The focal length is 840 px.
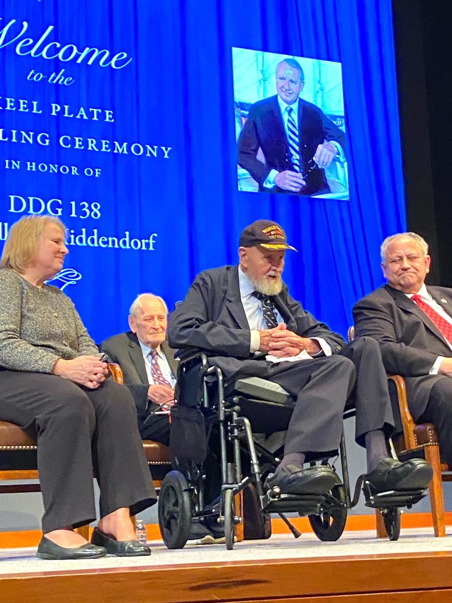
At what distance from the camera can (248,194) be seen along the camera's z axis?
454 cm

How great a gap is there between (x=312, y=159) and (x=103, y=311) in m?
1.52

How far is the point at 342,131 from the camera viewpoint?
191 inches

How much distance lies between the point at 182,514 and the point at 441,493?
912mm

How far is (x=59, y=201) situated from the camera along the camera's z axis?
4023mm

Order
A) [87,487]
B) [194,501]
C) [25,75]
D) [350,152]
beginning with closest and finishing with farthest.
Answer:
[87,487], [194,501], [25,75], [350,152]

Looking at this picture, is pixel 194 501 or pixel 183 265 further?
pixel 183 265

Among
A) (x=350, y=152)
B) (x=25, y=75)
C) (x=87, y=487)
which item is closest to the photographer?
(x=87, y=487)

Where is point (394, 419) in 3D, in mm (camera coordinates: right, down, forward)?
(588, 409, 2924)

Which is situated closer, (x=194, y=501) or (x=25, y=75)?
(x=194, y=501)

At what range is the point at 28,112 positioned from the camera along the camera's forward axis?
4008mm

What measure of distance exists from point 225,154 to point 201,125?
0.20 m

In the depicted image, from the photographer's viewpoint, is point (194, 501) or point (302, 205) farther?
point (302, 205)

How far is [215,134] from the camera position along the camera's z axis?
14.6 feet

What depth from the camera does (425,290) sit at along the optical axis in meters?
3.50

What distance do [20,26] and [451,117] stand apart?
8.68 feet

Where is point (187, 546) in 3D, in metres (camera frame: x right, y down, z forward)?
(-0.13, 0.84, 2.89)

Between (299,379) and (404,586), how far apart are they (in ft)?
4.19

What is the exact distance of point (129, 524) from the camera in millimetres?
2207

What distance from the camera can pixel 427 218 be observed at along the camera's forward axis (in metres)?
5.04

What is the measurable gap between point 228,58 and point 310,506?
2.96 meters

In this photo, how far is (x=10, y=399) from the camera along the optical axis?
228cm

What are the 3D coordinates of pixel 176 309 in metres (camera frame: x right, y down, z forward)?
(-0.17, 0.03, 2.83)
